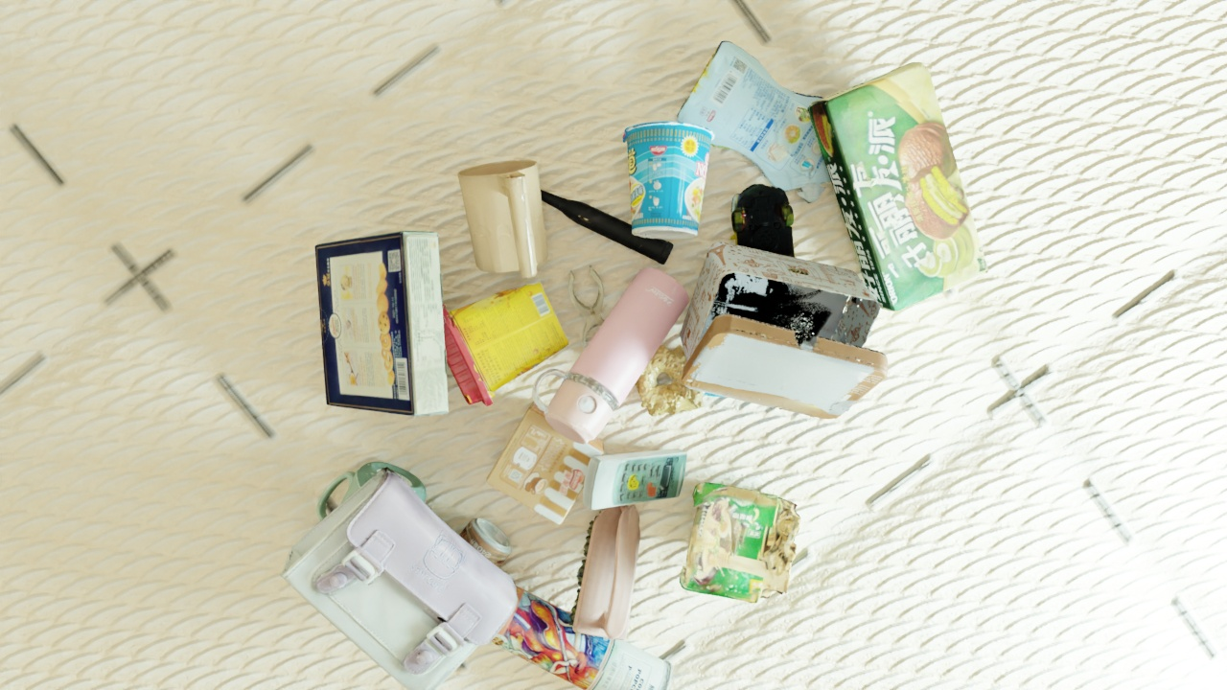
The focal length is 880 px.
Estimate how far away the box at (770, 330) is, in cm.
89.6
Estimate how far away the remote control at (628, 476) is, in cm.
95.8
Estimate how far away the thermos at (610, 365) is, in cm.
93.1
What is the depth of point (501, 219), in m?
0.875
